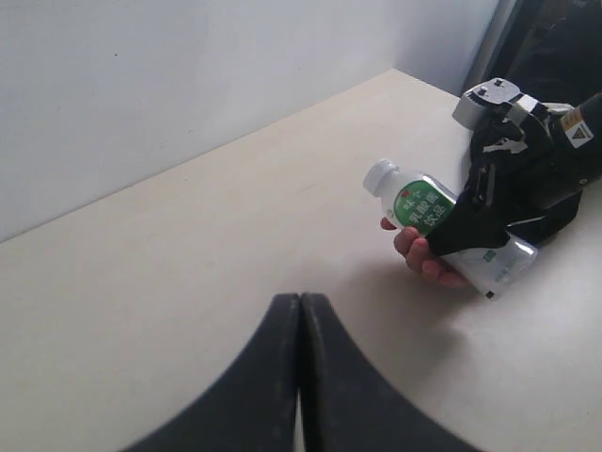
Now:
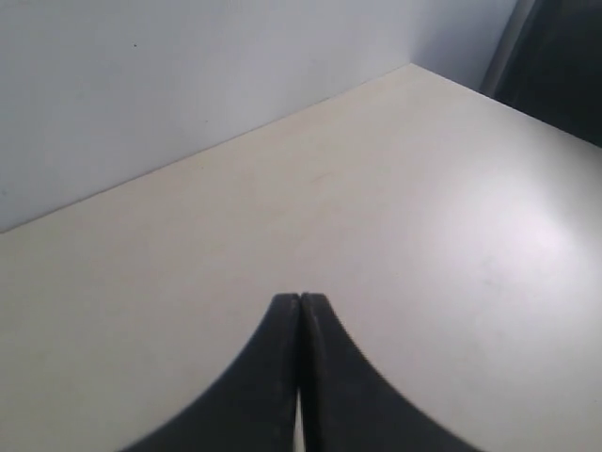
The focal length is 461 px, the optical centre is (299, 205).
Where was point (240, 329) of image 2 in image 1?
[229, 347]
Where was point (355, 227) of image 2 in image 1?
[343, 237]
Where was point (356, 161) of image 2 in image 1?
[343, 169]
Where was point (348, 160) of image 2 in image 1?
[334, 168]
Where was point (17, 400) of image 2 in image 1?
out of view
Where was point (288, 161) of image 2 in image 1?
[274, 170]
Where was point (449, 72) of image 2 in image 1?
[430, 77]
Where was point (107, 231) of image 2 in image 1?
[88, 246]
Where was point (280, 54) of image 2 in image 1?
[265, 61]
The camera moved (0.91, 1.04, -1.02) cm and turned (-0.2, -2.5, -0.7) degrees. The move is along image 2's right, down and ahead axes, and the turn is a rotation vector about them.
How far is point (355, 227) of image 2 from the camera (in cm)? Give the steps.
In image 1: (343, 237)
Lens distortion: small
With the camera's turn undone = (343, 237) rotated by (0.2, 2.5, 0.7) degrees = (363, 236)
Shift in y = 236 − 227 = 9 px, too small to triangulate
Depth ≈ 56.0 cm
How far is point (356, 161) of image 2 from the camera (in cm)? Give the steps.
In image 1: (343, 169)
Lens distortion: small
With the camera's turn undone = (343, 169) rotated by (0.2, 2.5, 0.7) degrees = (364, 168)
Shift in x = 364 − 356 = 8 px, too small to triangulate
Depth ≈ 66.8 cm
